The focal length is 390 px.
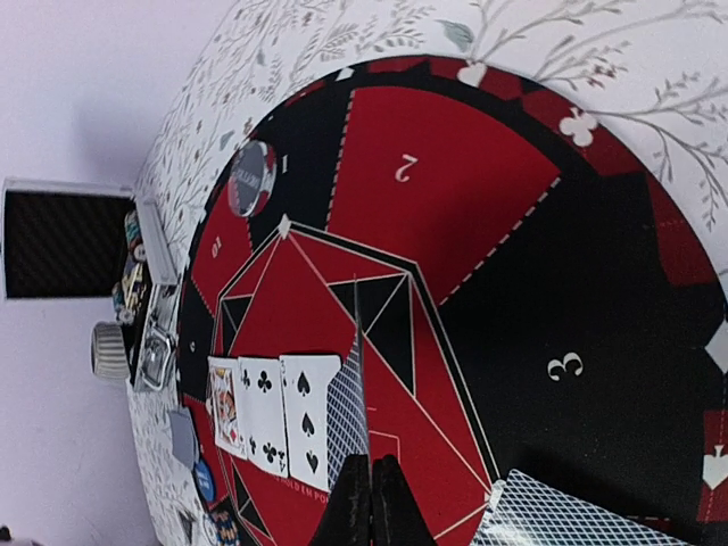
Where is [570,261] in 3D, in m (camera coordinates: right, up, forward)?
(0.074, 0.003, 0.127)

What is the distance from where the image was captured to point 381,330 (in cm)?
18.9

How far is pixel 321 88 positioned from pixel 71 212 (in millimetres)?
452

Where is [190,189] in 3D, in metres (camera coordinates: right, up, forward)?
(-0.200, 0.092, 0.406)

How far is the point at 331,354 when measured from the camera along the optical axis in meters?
0.215

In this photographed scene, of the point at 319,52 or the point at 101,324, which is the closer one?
the point at 319,52

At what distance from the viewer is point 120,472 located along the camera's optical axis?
2.034 ft

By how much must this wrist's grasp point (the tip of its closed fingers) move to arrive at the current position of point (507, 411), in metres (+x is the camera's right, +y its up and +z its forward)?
(0.055, -0.003, 0.046)

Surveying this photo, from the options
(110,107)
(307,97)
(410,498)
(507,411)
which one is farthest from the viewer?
(110,107)

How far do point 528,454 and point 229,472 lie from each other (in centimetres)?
28.0

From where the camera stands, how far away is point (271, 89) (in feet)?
0.958

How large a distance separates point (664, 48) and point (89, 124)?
2.307 feet

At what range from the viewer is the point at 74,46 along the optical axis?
13.92 inches

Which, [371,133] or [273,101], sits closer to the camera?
[371,133]

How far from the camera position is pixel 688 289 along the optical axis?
0.096 meters

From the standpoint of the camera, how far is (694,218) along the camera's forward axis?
0.315 ft

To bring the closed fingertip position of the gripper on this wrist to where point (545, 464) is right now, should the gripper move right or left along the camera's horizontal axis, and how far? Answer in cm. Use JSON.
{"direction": "right", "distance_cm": 6.8}

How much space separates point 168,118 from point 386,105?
18.93 inches

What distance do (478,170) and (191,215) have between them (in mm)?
341

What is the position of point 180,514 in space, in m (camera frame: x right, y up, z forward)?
(-0.252, -0.332, 0.413)

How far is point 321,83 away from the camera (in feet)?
0.782

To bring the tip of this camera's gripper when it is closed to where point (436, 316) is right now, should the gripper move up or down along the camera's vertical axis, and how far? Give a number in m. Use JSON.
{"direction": "up", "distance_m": 0.032}

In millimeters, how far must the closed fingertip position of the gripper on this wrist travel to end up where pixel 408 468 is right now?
91

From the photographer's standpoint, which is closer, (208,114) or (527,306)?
(527,306)

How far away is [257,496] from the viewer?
10.65 inches

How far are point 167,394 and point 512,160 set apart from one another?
47.9 centimetres

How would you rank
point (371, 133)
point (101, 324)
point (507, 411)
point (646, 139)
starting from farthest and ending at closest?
point (101, 324) > point (371, 133) > point (507, 411) > point (646, 139)
